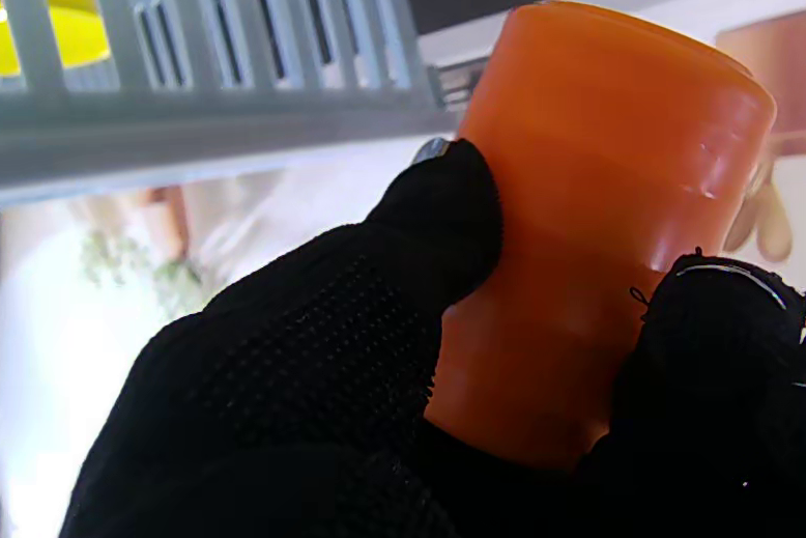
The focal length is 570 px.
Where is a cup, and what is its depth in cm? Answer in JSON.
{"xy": [605, 198], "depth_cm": 10.5}
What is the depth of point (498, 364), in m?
0.114
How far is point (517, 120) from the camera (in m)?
0.109
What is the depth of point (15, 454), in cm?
94.6
